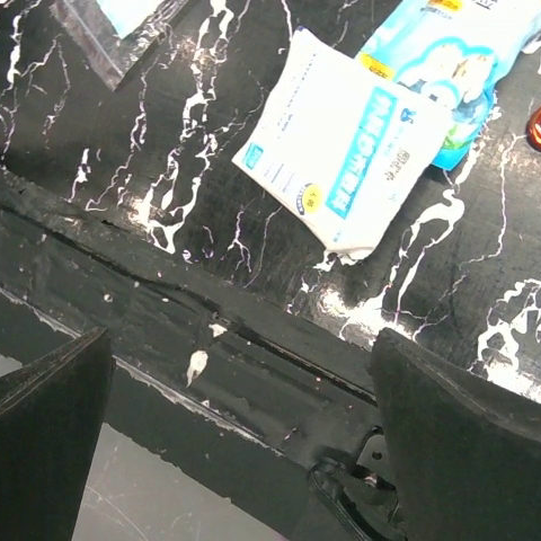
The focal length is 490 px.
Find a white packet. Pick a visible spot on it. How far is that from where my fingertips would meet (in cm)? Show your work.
Where the fingertips would meet: pixel (240, 338), depth ≈ 14.9 cm
White packet: pixel (343, 145), depth ≈ 27.9 cm
Forward = object depth − fingertip depth = 27.9 − 14.9 = 13.0 cm
Right of the fingertips ≈ 5.7 cm
Down from the fingertips ≈ -9.3 cm
Total distance = √(forward² + right² + down²) = √(13.0² + 5.7² + (-9.3)²) = 17.0 cm
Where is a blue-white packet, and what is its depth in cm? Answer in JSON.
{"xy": [443, 47], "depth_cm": 26.1}
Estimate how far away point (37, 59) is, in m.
0.386
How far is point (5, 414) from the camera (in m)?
0.084
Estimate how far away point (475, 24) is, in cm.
25.2
